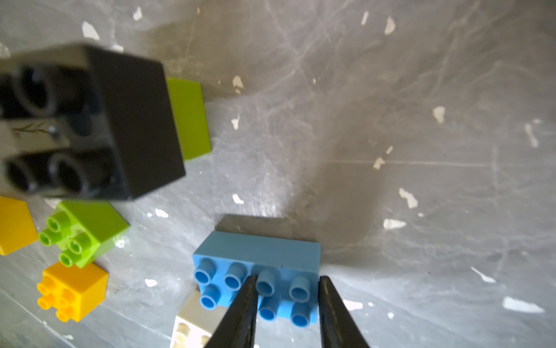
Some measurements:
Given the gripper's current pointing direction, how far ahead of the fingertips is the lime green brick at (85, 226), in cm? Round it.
3

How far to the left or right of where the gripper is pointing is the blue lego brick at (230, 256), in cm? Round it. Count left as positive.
3

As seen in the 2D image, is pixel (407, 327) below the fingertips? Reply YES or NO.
YES

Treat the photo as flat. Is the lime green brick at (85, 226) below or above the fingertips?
above

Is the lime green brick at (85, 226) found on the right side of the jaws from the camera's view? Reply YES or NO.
NO

